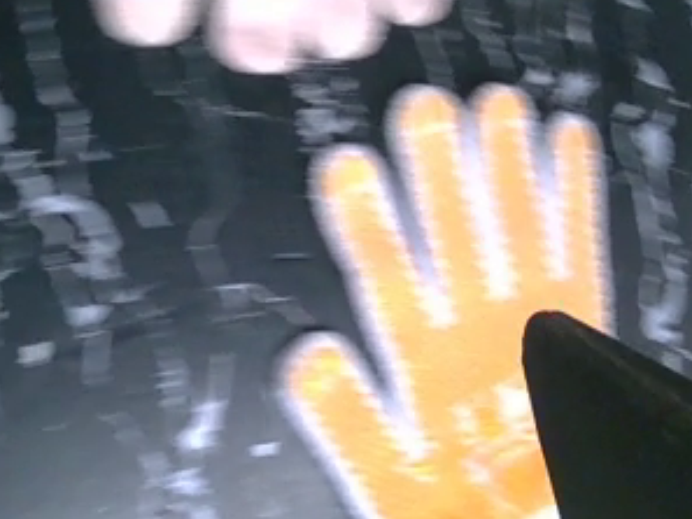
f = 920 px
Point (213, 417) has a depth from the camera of 12.8 inches.
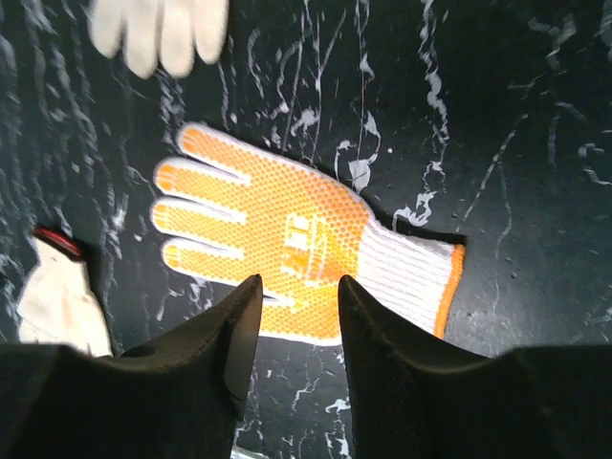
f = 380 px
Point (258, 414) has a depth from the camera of 12.8 inches.
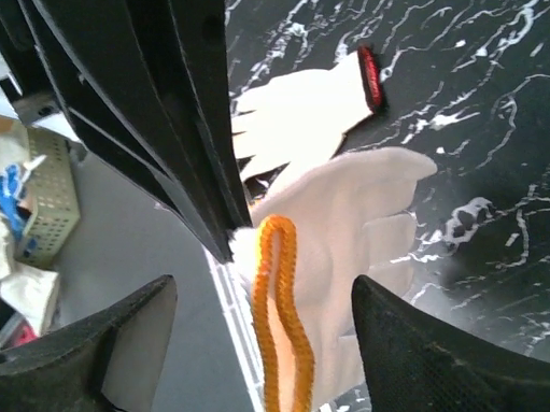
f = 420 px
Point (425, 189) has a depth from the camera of 13.8 inches.
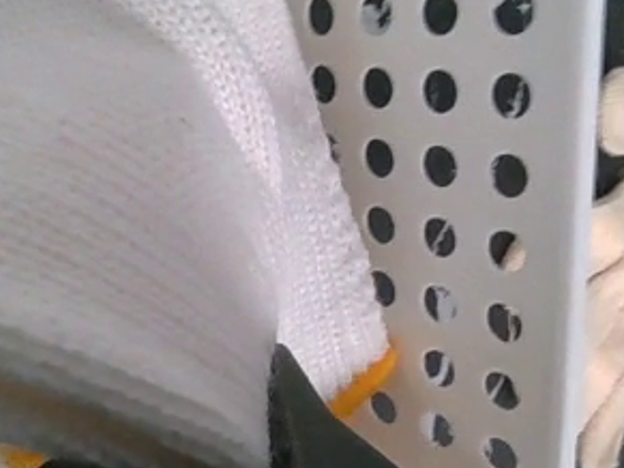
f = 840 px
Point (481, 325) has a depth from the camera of 6.9 inches.
